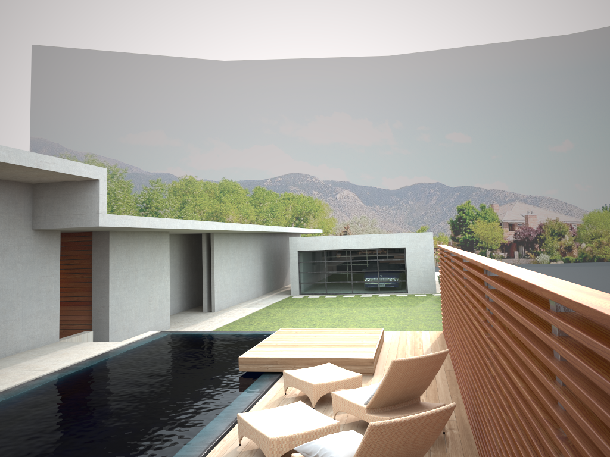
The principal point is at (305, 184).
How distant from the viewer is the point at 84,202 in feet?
34.0

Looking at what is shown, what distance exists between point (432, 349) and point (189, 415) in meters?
4.60

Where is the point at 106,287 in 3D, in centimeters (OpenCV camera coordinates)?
(-493, 257, 1307)

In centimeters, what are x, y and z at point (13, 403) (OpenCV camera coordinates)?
(-374, 282, 675)

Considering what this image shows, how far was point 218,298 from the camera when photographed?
20.1m

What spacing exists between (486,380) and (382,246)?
2096 centimetres

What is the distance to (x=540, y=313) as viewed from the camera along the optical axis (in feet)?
6.48

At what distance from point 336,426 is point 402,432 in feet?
5.12

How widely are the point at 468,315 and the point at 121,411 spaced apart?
4.18 m

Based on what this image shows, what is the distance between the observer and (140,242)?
578 inches

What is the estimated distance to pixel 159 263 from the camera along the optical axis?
618 inches

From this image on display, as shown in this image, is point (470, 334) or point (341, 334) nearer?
point (470, 334)

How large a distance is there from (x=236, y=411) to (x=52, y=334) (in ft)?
21.6

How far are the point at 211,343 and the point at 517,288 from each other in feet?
28.1

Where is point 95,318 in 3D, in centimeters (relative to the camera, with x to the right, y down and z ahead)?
(-519, 333, 1305)

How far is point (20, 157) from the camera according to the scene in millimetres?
8267

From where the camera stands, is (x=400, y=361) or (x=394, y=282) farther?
(x=394, y=282)

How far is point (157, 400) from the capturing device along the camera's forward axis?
6641mm

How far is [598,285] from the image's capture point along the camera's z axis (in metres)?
29.2

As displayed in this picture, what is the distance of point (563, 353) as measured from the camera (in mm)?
1684

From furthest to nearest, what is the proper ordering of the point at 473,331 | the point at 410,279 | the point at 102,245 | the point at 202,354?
the point at 410,279
the point at 102,245
the point at 202,354
the point at 473,331

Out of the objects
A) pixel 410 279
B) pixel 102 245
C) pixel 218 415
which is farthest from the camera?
pixel 410 279
